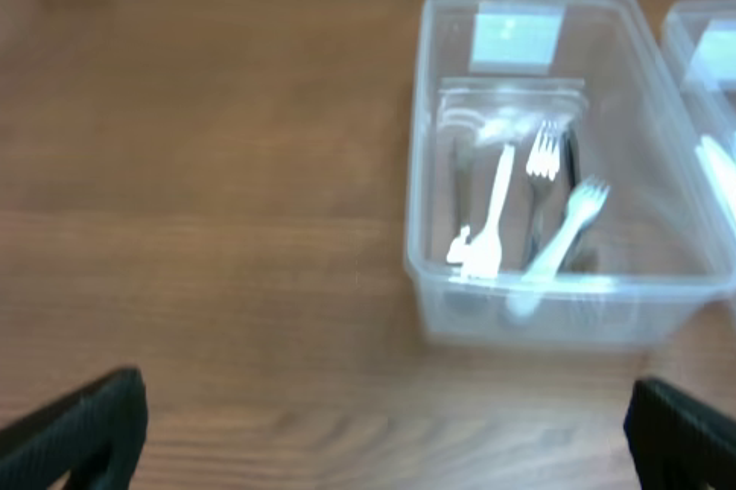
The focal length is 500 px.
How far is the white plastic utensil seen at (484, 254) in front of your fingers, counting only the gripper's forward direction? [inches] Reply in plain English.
Approx. 10.4 in.
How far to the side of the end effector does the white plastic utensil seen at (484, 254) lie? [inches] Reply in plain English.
Just about 2.9 in to the right.
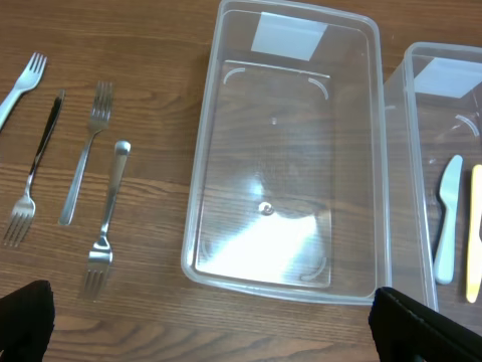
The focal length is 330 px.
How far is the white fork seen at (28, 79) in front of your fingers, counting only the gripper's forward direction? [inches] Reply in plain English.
Approx. 14.3 in.
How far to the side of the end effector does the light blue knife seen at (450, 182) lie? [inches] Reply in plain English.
Just about 11.9 in to the right.
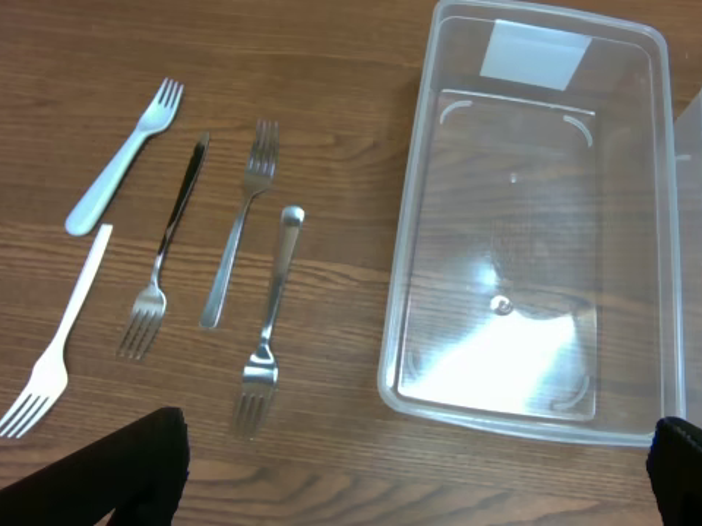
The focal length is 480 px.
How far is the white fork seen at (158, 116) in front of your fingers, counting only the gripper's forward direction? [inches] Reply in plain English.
Approx. 14.4 in.
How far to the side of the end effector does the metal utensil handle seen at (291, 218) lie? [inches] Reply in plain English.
Just about 4.3 in to the left.
